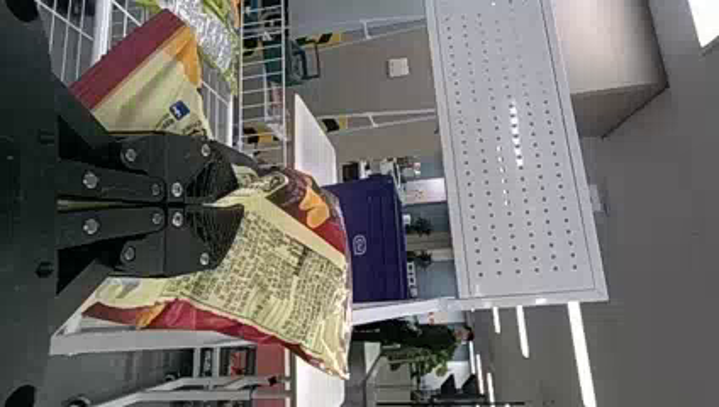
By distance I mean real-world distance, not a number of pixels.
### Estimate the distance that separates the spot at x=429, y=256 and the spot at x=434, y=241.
0.57 m

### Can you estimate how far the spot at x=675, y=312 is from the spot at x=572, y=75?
1.52 m

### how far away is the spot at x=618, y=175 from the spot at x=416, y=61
1.69 m

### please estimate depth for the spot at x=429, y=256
11.00 m

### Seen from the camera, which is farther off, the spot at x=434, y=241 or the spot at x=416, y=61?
the spot at x=434, y=241

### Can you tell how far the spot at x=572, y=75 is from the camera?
2.18 m

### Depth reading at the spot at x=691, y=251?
1.99 m

